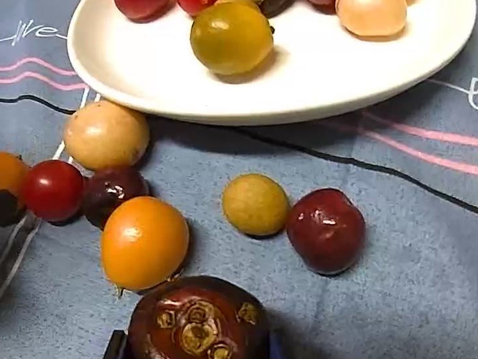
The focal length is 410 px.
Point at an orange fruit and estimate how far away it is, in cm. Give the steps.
Location: (146, 234)
Endpoints: (101, 243), (188, 243)
Size in pixels = 188 - 101 = 87 px
Real size ≈ 3.5 cm
Depth = focal length × real size / size in pixels = 410 × 3.5 / 87 = 16.5 cm
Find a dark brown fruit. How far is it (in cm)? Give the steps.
Location: (198, 336)
Endpoints: (129, 344), (268, 344)
Size in pixels = 268 - 129 = 139 px
Real size ≈ 4.0 cm
Depth = focal length × real size / size in pixels = 410 × 4.0 / 139 = 11.8 cm
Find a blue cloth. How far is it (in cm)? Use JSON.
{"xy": [455, 336], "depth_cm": 12.8}
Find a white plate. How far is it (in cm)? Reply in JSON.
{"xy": [323, 73], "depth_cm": 19.2}
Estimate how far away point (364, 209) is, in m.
0.160
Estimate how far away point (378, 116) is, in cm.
17.8
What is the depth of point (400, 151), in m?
0.166
